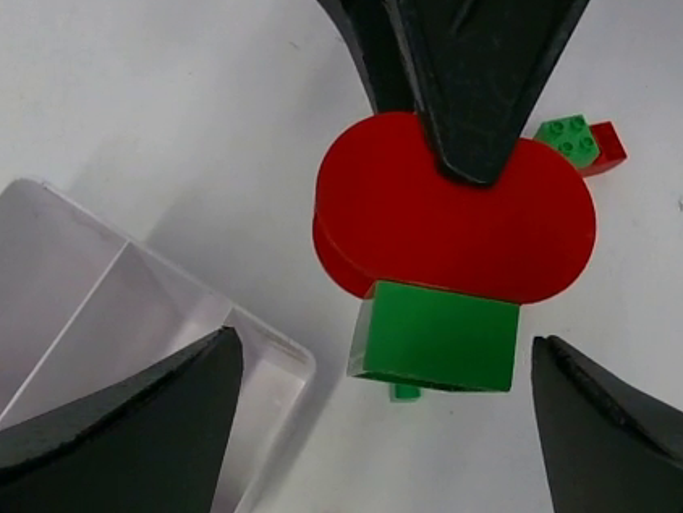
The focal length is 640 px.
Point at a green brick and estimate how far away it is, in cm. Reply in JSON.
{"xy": [428, 339], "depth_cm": 13.2}
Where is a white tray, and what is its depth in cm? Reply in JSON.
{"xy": [46, 308], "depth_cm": 32.8}
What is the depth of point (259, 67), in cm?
45.6
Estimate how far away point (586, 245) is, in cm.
13.9
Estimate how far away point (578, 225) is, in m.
0.140
